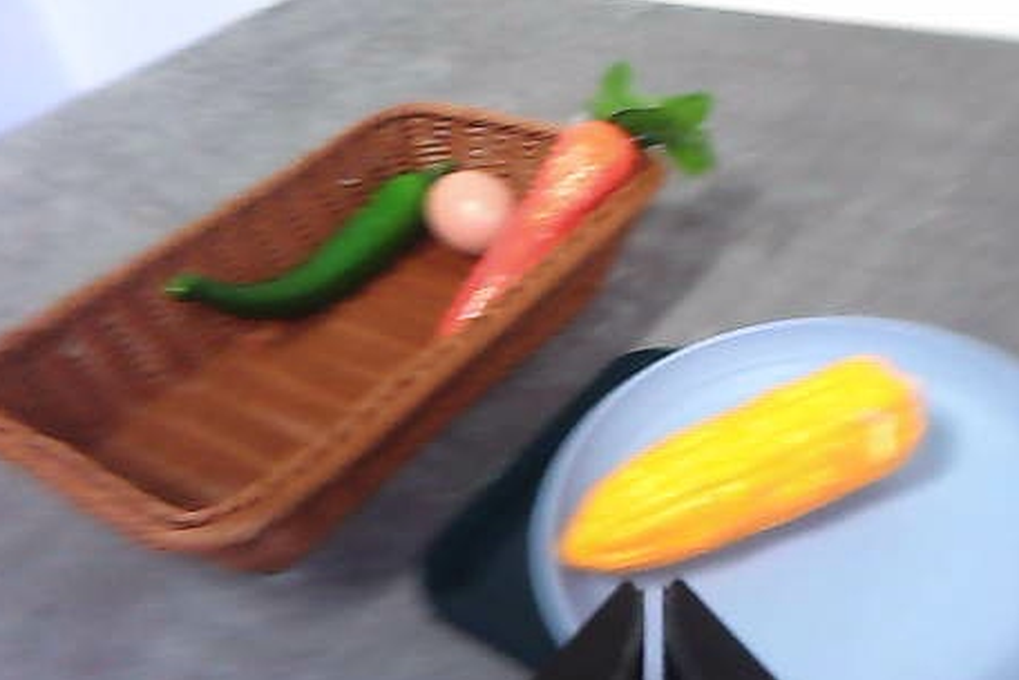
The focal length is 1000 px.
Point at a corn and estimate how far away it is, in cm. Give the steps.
Location: (756, 466)
Edges: (560, 555), (914, 394)
Apparent size = √((914 - 560)² + (555 - 394)²) = 389 px
Real size ≈ 13.8 cm
Depth = focal length · real size / apparent size = 1000 · 13.8 / 389 = 35.5 cm
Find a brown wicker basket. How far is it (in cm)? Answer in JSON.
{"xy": [220, 437], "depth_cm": 45.1}
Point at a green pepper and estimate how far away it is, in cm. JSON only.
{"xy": [385, 224], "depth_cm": 52.8}
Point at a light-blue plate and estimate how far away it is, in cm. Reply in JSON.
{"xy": [939, 600], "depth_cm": 34.2}
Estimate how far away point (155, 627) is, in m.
0.383
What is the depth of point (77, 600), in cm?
39.7
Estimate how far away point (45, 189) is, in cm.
69.1
